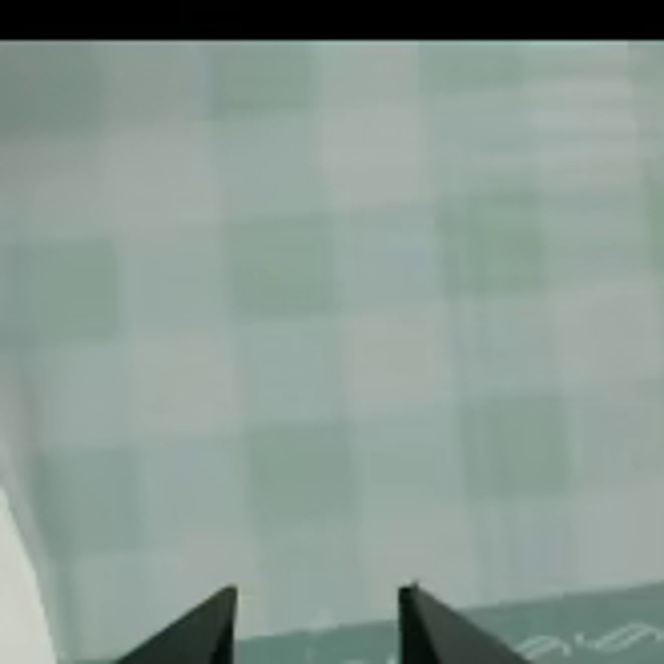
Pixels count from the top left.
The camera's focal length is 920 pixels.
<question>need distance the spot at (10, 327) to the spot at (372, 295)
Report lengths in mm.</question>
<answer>141</answer>
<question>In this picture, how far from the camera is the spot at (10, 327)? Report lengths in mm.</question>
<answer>353</answer>
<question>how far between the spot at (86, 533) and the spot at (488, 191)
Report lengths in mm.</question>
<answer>207</answer>
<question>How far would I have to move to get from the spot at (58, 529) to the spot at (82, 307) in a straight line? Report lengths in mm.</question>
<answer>85</answer>
